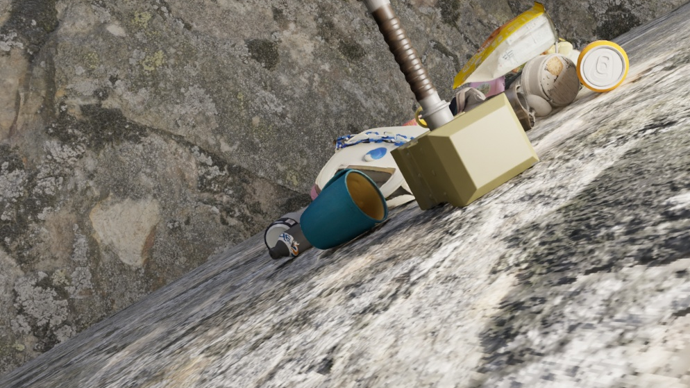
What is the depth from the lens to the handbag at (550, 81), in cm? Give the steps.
Edges: (526, 102), (574, 62)
Physical size parallel to the image plane ≈ 12.7 cm
Size in the image = sqrt((574 - 526)^2 + (102 - 62)^2) = 62 px
Focal length ≈ 640 px
Depth = focal length * physical size / size in the image = 640 * 12.7 / 62 = 131.1 cm
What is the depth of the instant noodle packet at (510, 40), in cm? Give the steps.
Edges: (452, 86), (550, 20)
Physical size parallel to the image plane ≈ 23.2 cm
Size in the image = sqrt((550 - 452)^2 + (86 - 20)^2) = 118 px
Depth = focal length * physical size / size in the image = 640 * 23.2 / 118 = 125.8 cm
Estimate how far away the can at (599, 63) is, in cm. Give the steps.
Edges: (576, 66), (629, 66)
Physical size parallel to the image plane ≈ 8.7 cm
Size in the image = 629 - 576 = 53 px
Depth = focal length * physical size / size in the image = 640 * 8.7 / 53 = 105.1 cm
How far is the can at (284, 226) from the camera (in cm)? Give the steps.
Edges: (265, 245), (302, 210)
Physical size parallel to the image plane ≈ 9.8 cm
Size in the image = sqrt((302 - 265)^2 + (245 - 210)^2) = 51 px
Depth = focal length * physical size / size in the image = 640 * 9.8 / 51 = 123.0 cm
